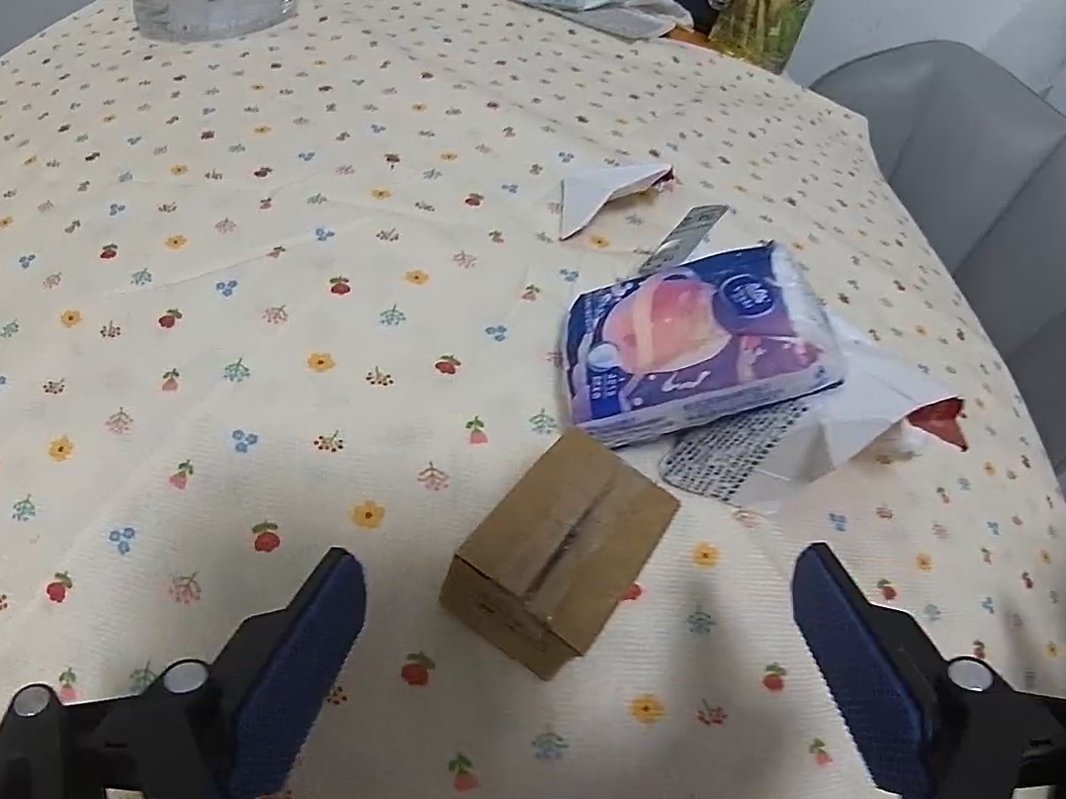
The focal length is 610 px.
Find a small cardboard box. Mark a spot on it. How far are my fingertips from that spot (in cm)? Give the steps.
Where the fingertips would meet: at (574, 548), depth ≈ 13.1 cm
Small cardboard box: at (551, 562), depth ≈ 11.5 cm
Ahead = object depth - fingertip depth = 11.5 - 13.1 = -1.6 cm
Right of the fingertips ≈ -0.4 cm
Down from the fingertips ≈ -0.1 cm
Straight-line distance = sqrt(ahead^2 + right^2 + down^2) = sqrt((-1.6)^2 + (-0.4)^2 + (-0.1)^2) = 1.7 cm
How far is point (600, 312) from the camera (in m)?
0.178
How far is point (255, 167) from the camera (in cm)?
20.9
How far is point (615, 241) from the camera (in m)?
0.240
